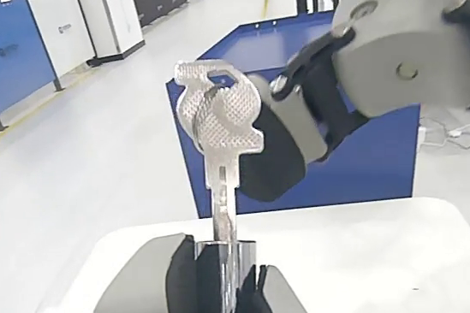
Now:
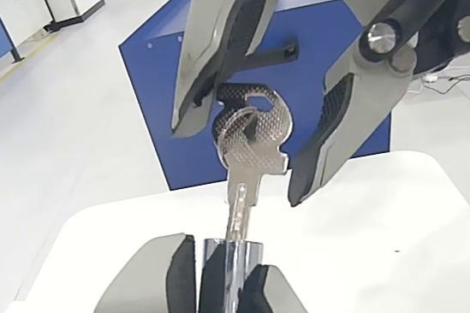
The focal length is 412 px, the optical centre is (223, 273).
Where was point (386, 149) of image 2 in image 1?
[408, 194]
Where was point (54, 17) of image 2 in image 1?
[96, 53]
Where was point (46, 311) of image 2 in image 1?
out of view
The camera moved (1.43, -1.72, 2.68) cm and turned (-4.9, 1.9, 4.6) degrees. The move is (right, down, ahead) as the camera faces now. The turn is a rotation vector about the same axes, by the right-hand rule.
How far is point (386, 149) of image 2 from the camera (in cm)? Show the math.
Match in image 1: (408, 194)
Lens distortion: small
With the camera's turn undone = (408, 194) rotated by (4.9, -1.9, -4.6) degrees = (387, 144)
Shift in y = 144 − 149 = -5 px, too small to triangulate
Estimated depth ≈ 67.0 cm
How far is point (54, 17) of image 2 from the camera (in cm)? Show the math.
Match in image 1: (96, 53)
Lens distortion: too large to triangulate
Estimated depth ≈ 547.9 cm
